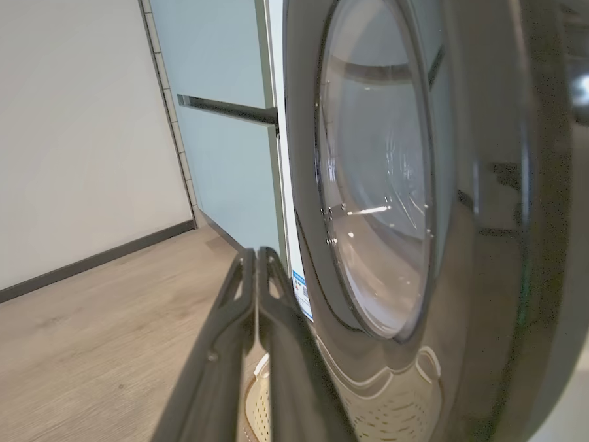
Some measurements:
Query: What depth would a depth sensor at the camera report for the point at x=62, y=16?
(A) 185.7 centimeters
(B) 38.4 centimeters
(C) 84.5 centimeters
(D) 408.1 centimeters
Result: (C)
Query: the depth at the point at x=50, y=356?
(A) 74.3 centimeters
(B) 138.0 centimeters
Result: (A)
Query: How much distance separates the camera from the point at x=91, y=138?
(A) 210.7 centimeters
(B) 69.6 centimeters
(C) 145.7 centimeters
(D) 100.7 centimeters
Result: (D)
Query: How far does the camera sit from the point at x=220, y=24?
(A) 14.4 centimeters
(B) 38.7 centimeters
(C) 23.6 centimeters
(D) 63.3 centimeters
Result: (D)
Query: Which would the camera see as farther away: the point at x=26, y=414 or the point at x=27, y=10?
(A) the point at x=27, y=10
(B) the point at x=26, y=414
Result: (A)
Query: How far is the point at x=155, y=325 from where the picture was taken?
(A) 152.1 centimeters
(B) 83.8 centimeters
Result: (B)
